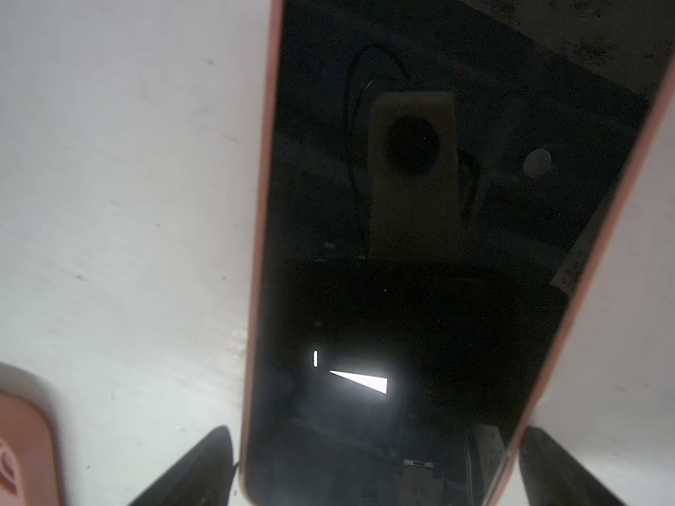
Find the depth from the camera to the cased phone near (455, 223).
7.6 centimeters.
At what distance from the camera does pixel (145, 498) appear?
7.0 centimeters.
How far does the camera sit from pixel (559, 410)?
8.6 centimeters.
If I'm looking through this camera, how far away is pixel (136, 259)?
9.6 centimeters.
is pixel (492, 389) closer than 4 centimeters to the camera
No.
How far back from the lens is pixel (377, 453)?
10.0 centimeters.
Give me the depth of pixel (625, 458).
8.6 centimeters.
